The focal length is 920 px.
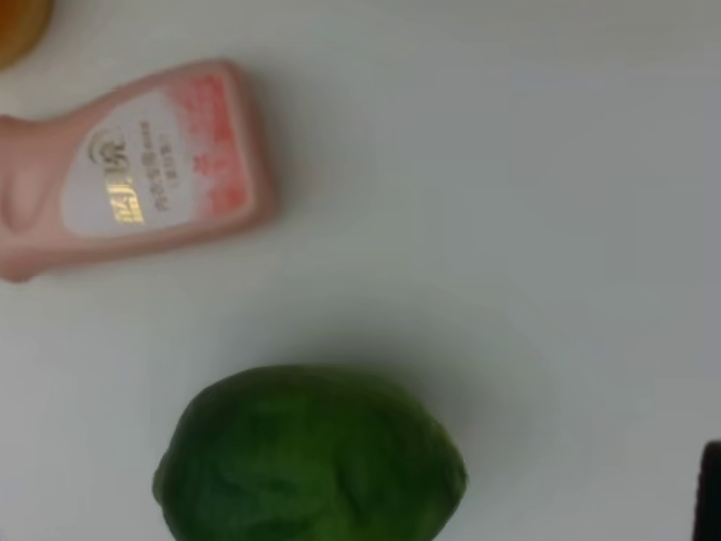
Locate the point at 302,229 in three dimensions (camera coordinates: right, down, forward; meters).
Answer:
(-0.019, -0.013, 0.302)

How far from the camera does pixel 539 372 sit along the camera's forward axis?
11.78 inches

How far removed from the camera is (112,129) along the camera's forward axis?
278 mm

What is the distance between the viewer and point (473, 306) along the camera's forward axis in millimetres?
300

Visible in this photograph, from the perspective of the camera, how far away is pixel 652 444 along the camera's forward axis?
29.8cm

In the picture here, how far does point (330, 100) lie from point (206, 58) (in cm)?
4.4

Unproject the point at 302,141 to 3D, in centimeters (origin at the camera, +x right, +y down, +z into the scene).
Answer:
(-1.9, -4.3, 30.3)

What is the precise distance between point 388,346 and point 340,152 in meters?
0.07

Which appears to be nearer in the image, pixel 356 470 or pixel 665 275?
pixel 356 470

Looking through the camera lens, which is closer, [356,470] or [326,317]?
[356,470]

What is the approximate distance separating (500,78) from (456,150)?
28 mm

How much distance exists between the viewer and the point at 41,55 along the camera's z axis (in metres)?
0.31

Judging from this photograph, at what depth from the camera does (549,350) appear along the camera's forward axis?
299 millimetres

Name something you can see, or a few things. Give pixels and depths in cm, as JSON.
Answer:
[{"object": "pink bottle", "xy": [111, 176], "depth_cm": 27.4}, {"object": "lime", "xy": [308, 473], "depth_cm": 24.2}]

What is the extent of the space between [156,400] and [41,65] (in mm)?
118

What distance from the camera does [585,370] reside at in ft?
0.98

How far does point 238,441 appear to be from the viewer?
0.804 feet
